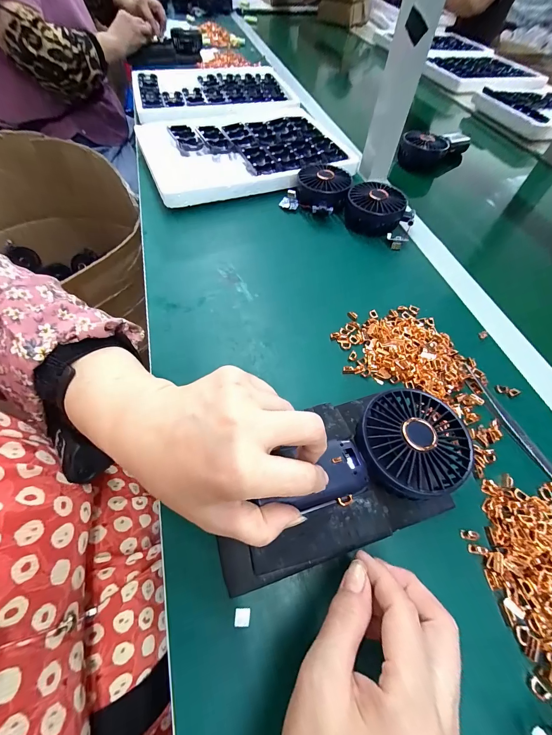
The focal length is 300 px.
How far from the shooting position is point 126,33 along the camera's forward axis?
1.084 m

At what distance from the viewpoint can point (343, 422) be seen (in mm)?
261

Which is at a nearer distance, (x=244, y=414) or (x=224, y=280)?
(x=244, y=414)

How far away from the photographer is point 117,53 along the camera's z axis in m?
0.929

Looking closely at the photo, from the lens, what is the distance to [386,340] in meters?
0.343

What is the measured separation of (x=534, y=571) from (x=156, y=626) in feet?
1.014

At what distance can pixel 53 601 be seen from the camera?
17.7 cm

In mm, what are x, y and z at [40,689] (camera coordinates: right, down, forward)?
(-127, 174, 160)

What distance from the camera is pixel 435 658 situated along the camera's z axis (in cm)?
15.8

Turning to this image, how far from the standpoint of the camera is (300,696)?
146mm

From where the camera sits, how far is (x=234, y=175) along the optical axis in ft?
1.899

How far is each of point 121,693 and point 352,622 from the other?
189mm

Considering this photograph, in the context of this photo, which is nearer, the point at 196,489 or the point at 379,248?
the point at 196,489

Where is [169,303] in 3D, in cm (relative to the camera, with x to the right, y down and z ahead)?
(-13.0, -7.8, 36.4)

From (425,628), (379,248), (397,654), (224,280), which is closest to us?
(397,654)

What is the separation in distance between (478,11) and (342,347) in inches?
95.56

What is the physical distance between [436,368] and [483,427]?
72mm

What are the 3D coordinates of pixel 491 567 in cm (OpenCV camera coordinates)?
(17.1, 15.9, 23.6)

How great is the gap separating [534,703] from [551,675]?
2.2 cm

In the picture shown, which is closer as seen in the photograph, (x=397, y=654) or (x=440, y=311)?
(x=397, y=654)

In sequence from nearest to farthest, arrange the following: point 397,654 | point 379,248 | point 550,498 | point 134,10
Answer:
point 397,654
point 550,498
point 379,248
point 134,10

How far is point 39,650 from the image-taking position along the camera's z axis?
0.164m

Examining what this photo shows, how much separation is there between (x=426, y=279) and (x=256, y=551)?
399mm
